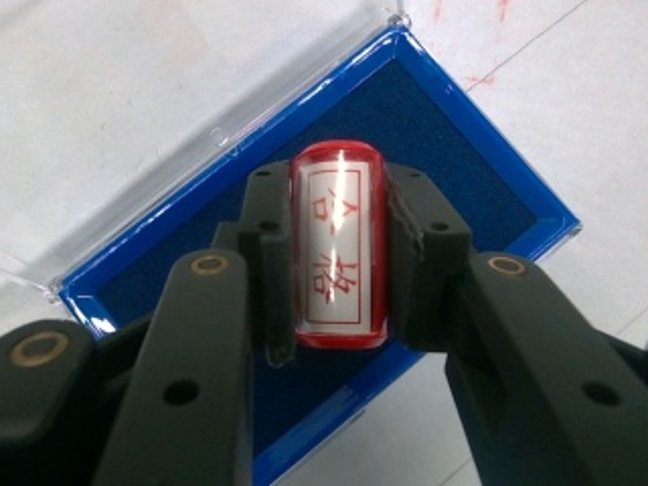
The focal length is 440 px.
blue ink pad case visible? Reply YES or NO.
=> YES
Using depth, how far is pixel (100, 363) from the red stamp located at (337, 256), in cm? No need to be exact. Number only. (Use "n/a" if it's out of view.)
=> 5
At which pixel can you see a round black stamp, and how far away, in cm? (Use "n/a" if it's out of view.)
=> n/a
